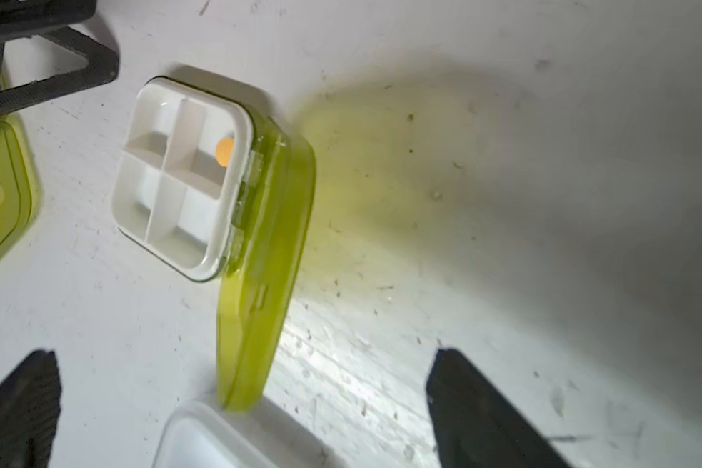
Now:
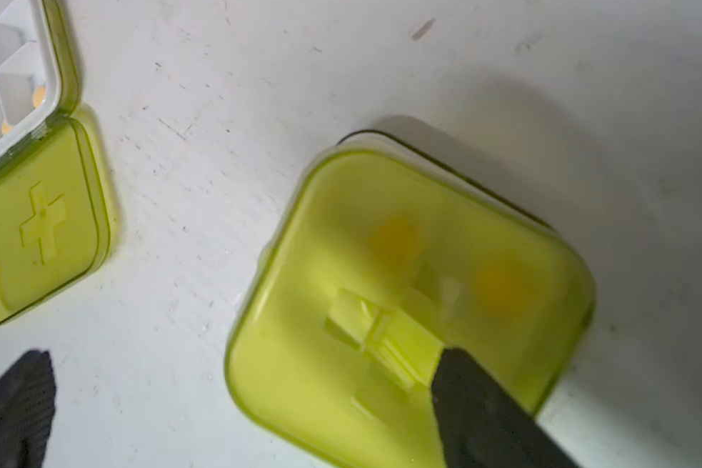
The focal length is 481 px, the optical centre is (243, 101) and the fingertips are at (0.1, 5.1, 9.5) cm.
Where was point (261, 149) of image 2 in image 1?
[122, 112]
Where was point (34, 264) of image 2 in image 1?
out of view
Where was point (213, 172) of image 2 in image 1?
[95, 137]
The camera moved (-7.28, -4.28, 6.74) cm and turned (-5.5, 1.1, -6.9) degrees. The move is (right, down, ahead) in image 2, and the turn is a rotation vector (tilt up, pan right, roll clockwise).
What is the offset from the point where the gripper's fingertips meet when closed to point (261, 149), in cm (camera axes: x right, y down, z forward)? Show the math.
Match in image 1: (122, 112)
Lens distortion: small
Corrected for the turn = (122, 112) rotated by (5.5, -1.1, 6.9) degrees = (114, 50)
Disparity in x = 114 - 261 = -147 px
Pixels from centre = 114 - 243 = -129 px
Depth = (focal length * move right - pixels from centre * move ahead) / disparity = (481 * (-7.28) - (-129) * 6.74) / (-147) = (-3501.68 - (-869.46)) / (-147) = -2632.22 / (-147) = 17.9 cm
Right of the camera = (x - centre x) * depth / focal length = (261 - 243) * 17.9 / 481 = 0.7 cm
Down from the camera = (y - centre y) * depth / focal length = (149 - 101) * 17.9 / 481 = 1.8 cm
From the fingertips = (right, down, depth) - fingertips = (0.7, 1.8, 17.9) - (0.1, 5.1, 9.5) = (0.6, -3.3, 8.4) cm
Between the fingers? no
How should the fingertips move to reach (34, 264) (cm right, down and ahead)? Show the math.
Match in image 1: out of view, so can't triangulate
Depth by eye ≈ 23.8 cm
Right of the camera ≈ -10.4 cm
Down from the camera ≈ 7.5 cm
From the fingertips = (right, down, depth) - fingertips = (-10.4, 7.5, 23.8) - (0.1, 5.1, 9.5) = (-10.5, 2.4, 14.3) cm
Between the fingers? no
